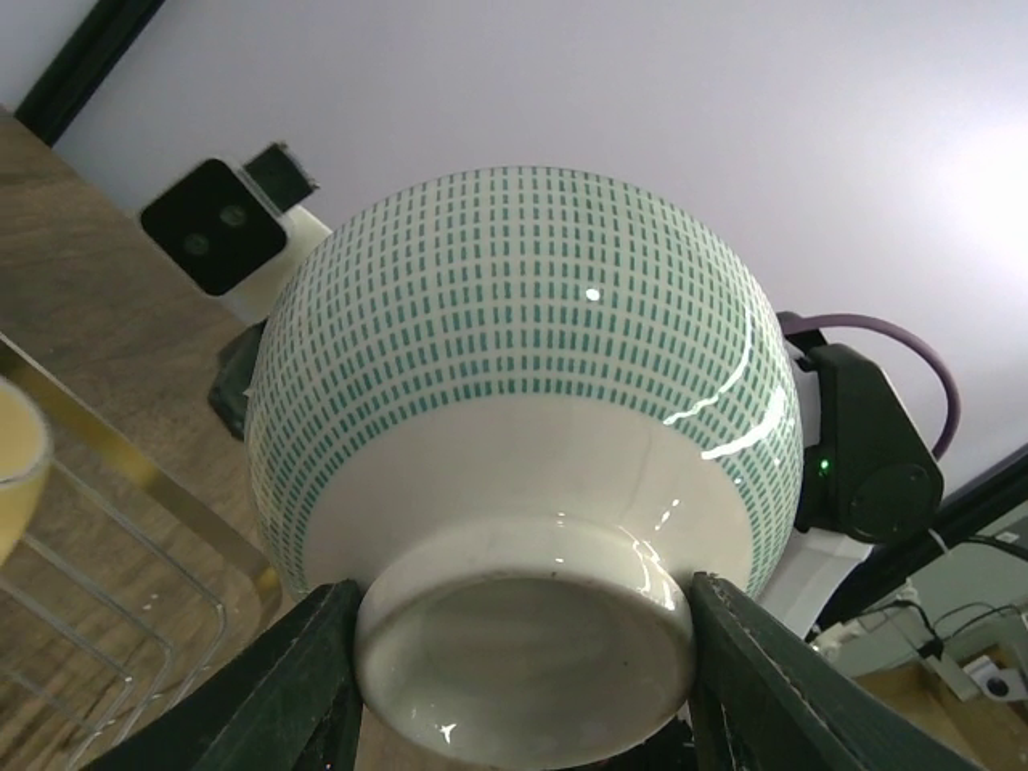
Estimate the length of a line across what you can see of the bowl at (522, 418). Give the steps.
Physical size ≈ 8.2 cm
Edge pixels: (281, 294), (691, 574)
Size in the image = √((691 - 281)² + (574 - 294)²) = 496 px
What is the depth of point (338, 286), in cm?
9.8
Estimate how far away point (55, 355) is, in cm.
41.8
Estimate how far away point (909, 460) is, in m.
0.346
